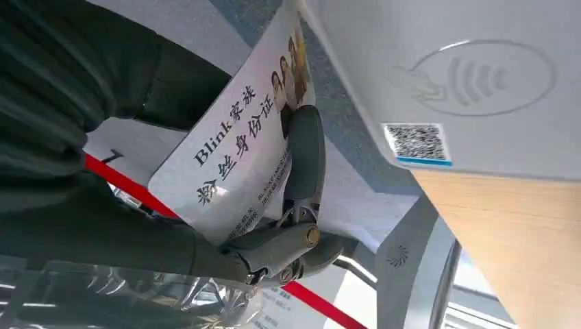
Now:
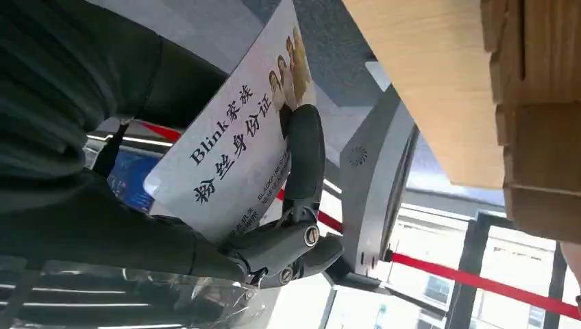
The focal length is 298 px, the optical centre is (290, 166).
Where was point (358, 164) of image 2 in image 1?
[398, 265]
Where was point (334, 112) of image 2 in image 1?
[369, 197]
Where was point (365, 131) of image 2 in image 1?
[406, 229]
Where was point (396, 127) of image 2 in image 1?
[441, 227]
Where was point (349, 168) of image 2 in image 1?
[388, 267]
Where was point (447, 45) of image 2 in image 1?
[558, 242]
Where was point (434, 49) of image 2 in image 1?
[537, 241]
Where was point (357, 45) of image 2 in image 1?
hidden
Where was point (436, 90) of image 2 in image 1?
[529, 272]
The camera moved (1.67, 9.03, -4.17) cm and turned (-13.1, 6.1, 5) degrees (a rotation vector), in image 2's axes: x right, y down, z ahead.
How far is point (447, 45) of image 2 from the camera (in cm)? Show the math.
Match in image 1: (558, 242)
Lens distortion: small
With the camera's turn undone = (558, 242) rotated by (13.1, -6.1, -5) degrees = (503, 149)
Disparity in y = 149 - 45 = 104 px
Pixels from centre = 149 - 166 = -17 px
Depth = (focal length * move down - pixels from centre * move ahead) / disparity = (298 * 9.03 - (-17) * (-4.17)) / 104 = (2690.94 - 70.89) / 104 = 2620.05 / 104 = 25.2 cm
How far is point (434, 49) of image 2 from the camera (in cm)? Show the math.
Match in image 1: (537, 241)
Lens distortion: small
With the camera's turn undone = (537, 241) rotated by (13.1, -6.1, -5) degrees = (485, 150)
Disparity in y = 150 - 49 = 101 px
Pixels from centre = 150 - 166 = -16 px
Depth = (focal length * move down - pixels from centre * move ahead) / disparity = (298 * 9.03 - (-16) * (-4.17)) / 101 = (2690.94 - 66.72) / 101 = 2624.22 / 101 = 26.0 cm
